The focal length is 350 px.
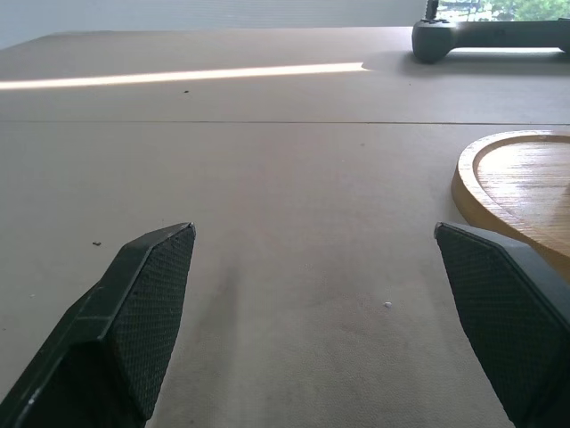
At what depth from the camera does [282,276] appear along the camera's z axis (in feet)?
0.472

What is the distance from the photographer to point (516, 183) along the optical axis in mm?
178

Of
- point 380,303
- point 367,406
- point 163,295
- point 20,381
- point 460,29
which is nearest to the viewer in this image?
point 20,381

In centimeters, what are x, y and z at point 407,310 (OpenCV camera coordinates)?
(4.5, 3.5, 12.8)

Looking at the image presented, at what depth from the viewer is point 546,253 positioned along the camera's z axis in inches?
5.35

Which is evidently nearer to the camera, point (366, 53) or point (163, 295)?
point (163, 295)

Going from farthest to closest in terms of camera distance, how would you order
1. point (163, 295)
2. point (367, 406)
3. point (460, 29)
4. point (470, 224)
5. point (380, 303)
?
point (460, 29)
point (470, 224)
point (380, 303)
point (367, 406)
point (163, 295)

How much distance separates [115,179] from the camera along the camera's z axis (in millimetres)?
207

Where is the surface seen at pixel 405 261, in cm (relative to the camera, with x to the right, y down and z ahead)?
(5.1, 2.0, 14.8)

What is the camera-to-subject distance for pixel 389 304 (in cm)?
13.0

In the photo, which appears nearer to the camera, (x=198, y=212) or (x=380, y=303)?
(x=380, y=303)

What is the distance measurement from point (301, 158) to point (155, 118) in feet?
0.443

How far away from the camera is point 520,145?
0.684 feet

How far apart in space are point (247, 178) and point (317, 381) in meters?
0.123

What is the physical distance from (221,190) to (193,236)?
95mm

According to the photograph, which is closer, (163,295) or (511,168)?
(163,295)

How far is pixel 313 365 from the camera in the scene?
0.372 ft

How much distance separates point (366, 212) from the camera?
0.176 metres

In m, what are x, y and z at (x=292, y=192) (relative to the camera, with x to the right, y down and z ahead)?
(0.004, -0.013, 0.192)

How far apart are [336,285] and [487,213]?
3.03 inches

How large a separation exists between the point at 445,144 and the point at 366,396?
18.0 cm

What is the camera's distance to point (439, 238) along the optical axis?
3.98 inches

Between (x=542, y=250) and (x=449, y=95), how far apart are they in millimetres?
206
